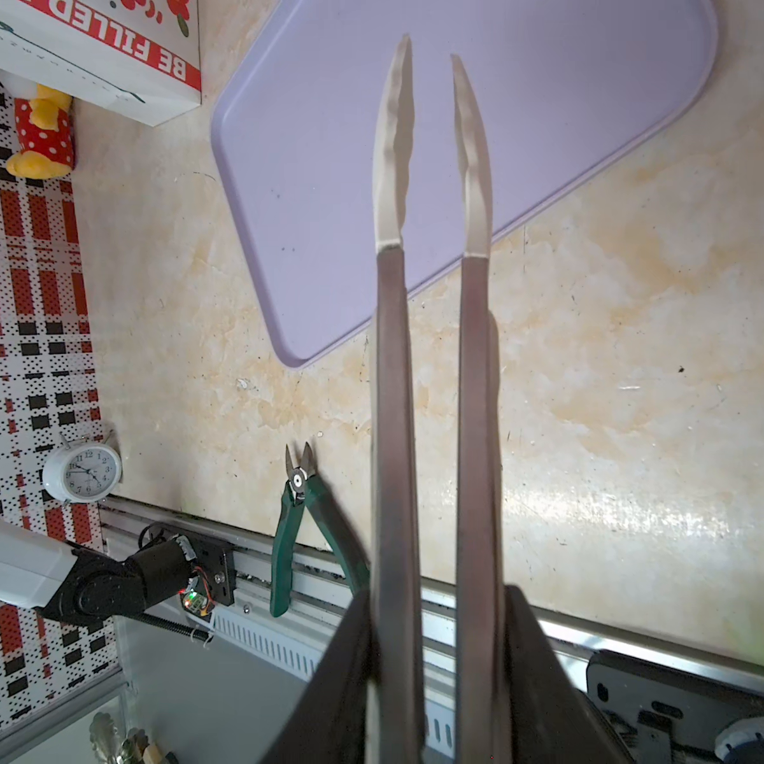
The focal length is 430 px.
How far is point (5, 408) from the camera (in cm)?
65.2
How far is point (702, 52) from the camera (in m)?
0.211
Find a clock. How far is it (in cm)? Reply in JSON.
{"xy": [80, 465], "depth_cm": 62.8}
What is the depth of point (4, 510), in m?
0.646
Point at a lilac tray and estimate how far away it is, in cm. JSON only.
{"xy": [585, 72], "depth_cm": 24.2}
